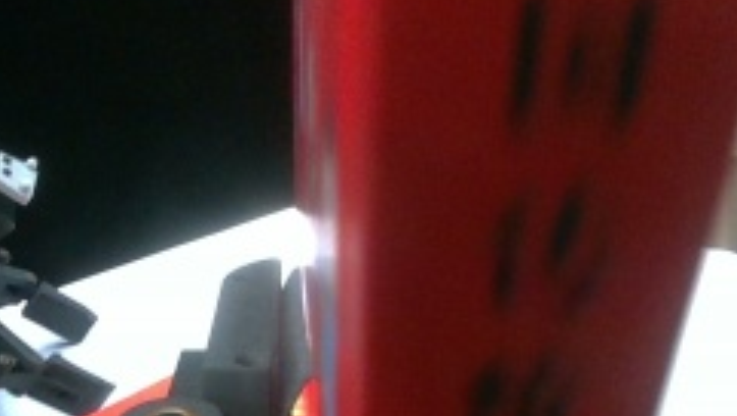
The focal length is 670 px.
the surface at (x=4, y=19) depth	91.1 cm
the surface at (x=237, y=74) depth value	121.3 cm
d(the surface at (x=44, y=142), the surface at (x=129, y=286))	67.3 cm
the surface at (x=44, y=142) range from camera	98.8 cm
